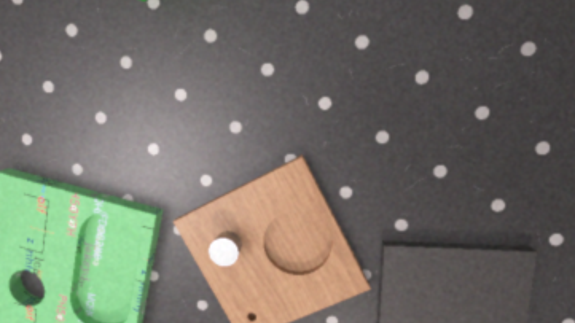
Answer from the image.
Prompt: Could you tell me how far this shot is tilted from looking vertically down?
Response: 11°

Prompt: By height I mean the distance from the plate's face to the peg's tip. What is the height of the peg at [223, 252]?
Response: 1.8 centimetres

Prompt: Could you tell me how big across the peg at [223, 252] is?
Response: 2.2 centimetres

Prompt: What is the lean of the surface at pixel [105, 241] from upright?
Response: 90°

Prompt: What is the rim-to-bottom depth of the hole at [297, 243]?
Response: 0.8 centimetres

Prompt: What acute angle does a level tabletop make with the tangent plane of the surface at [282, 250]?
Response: 0°

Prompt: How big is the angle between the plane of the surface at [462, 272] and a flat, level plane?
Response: 0°

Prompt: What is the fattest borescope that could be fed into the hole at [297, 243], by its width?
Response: 5.4 centimetres

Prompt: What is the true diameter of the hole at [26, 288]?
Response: 3.5 centimetres

